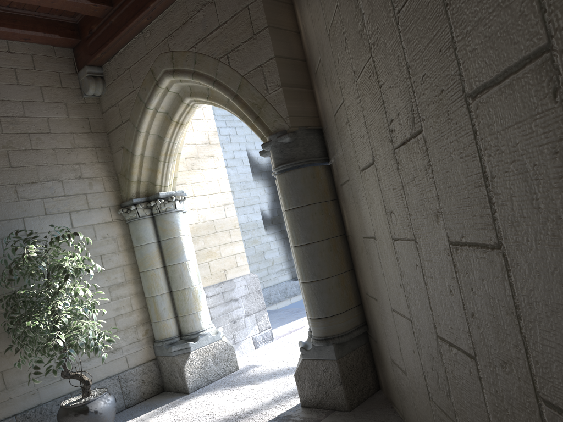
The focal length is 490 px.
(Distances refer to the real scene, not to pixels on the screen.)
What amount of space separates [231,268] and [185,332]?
1.06 meters

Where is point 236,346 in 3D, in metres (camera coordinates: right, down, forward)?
(-0.47, 1.16, 5.01)

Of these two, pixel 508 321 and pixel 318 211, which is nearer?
pixel 508 321

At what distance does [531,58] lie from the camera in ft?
2.71

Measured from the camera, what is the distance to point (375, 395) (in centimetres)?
313

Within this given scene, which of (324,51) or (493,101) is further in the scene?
(324,51)

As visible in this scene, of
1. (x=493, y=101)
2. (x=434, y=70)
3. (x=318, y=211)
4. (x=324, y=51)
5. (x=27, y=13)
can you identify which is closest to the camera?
(x=493, y=101)

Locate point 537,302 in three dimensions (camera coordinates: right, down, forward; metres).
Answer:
(0.52, 0.14, 0.99)

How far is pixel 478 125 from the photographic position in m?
1.06

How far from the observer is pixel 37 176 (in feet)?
12.8

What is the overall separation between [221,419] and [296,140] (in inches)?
76.6

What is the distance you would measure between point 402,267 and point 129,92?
9.93 ft

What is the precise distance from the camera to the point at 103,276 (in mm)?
4167

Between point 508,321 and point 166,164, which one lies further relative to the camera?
point 166,164

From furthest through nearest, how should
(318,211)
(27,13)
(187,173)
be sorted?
(187,173) → (27,13) → (318,211)

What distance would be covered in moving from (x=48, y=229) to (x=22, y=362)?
107 centimetres

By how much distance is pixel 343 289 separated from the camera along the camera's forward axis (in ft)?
10.00

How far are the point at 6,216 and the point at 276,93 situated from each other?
2.30 m

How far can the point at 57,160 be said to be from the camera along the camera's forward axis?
13.3 feet

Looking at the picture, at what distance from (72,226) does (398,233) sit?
121 inches

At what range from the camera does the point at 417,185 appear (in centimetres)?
156

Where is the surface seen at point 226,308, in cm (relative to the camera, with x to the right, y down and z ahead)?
(-56, 77, 501)

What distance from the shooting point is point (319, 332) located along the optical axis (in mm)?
3016
